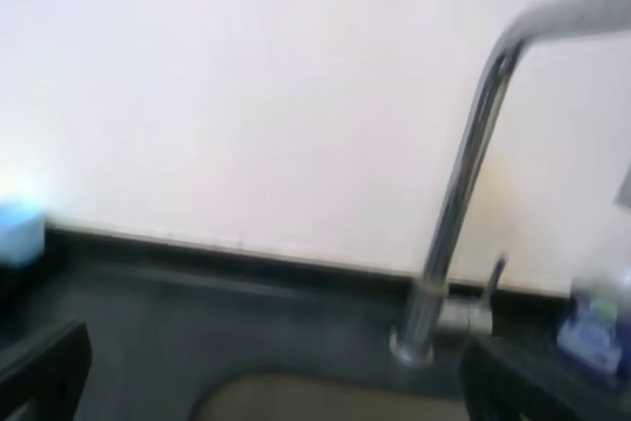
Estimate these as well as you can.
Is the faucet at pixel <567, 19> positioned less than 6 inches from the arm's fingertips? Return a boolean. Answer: False
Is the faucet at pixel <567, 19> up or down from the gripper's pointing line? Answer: Up
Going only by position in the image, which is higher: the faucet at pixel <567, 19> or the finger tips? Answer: The faucet at pixel <567, 19>
